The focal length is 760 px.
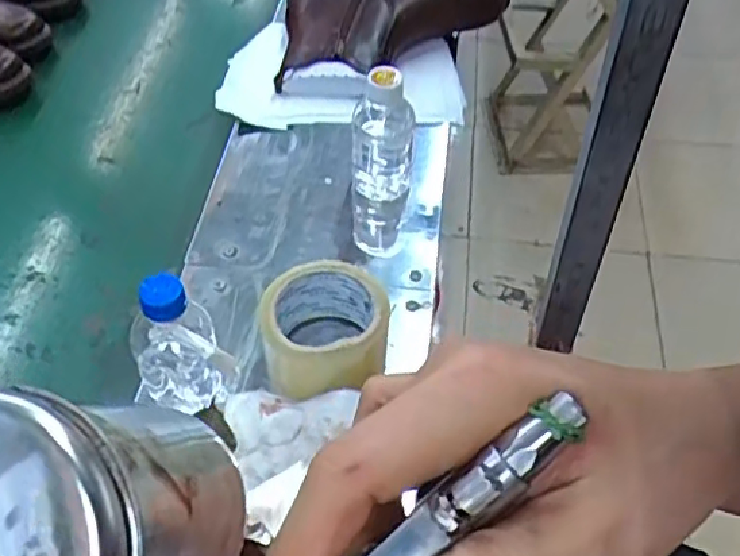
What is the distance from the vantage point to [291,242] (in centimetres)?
74.5

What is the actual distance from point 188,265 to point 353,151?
20.0 cm

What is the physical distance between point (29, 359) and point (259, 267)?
0.729ft

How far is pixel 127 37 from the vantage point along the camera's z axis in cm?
127.8

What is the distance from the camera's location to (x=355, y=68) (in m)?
0.90

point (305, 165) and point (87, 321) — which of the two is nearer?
point (87, 321)

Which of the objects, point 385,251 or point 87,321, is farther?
point 385,251

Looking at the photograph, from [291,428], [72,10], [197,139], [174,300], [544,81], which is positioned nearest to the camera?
[174,300]

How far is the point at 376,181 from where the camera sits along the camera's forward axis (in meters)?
0.77

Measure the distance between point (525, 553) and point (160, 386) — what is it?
0.45 metres

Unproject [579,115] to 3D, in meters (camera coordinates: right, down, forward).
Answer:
(0.732, -0.567, 2.654)

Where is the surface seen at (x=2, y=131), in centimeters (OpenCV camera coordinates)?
(-45.4, -18.1, 93.8)

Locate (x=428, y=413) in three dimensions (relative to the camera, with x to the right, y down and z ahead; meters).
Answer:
(0.015, 0.034, 0.192)

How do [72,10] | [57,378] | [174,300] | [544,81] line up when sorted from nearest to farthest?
[174,300], [57,378], [72,10], [544,81]

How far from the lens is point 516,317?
1713mm

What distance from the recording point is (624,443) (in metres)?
0.19

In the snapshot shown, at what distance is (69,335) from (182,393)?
177mm

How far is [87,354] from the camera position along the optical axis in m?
0.69

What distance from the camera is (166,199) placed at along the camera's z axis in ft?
2.63

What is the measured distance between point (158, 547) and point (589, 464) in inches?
4.14

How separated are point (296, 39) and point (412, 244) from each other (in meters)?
0.33

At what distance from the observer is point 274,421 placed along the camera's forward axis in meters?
0.58

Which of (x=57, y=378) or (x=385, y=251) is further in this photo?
(x=385, y=251)
